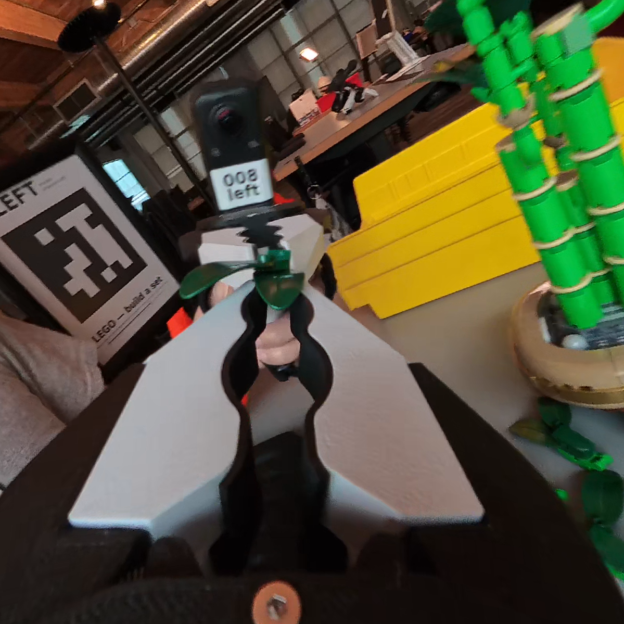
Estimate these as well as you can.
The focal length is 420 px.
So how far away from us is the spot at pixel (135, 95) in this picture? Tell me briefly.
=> Roughly 242.8 cm from the viewpoint.
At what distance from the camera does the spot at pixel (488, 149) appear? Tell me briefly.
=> Maybe 50.6 cm.
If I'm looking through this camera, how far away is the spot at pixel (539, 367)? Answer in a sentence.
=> The camera is 21.7 cm from the spot at pixel (539, 367).
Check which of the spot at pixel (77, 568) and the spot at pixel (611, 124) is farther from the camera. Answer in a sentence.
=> The spot at pixel (611, 124) is more distant.
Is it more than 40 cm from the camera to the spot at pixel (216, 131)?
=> no
